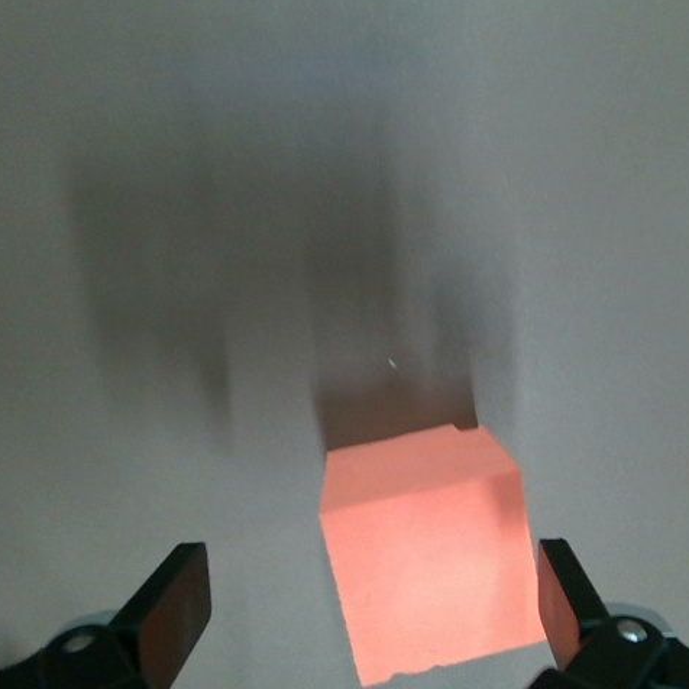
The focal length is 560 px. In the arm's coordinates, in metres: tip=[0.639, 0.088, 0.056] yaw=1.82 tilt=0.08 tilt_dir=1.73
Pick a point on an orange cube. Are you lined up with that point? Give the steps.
Orange cube: at (429, 552)
Where the gripper would land: (373, 532)
Error right in the image ≈ 0.018 m
Error up in the image ≈ -0.008 m
Image right, in the arm's axes = (cos(yaw), sin(yaw)) = (cos(1.82), sin(1.82)) = (-0.247, 0.969)
Image up, in the arm's axes = (-sin(yaw), cos(yaw)) = (-0.969, -0.247)
Move = error right × image right + error up × image up = 0.018 × (-0.247, 0.969) + (-0.008) × (-0.969, -0.247) = (0.003, 0.019) m
Goal = tip + move = (0.639, 0.088) + (0.003, 0.019) = (0.642, 0.107) m
Length of the move = √(0.003² + 0.019²) = 0.019 m
Lined up (within 0.02 m)? 0.019 < 0.02, so yes
